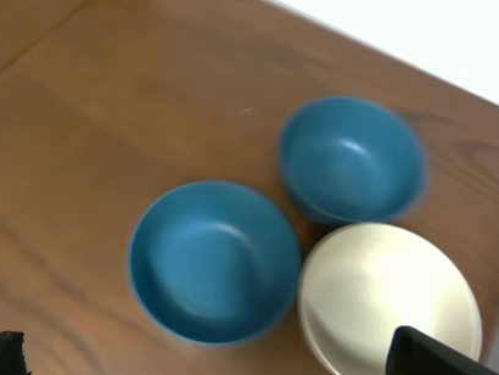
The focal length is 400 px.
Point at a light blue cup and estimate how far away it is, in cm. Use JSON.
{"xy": [213, 251], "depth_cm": 45.1}
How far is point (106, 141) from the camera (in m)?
0.513
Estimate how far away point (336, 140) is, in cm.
51.6
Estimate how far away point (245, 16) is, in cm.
62.1
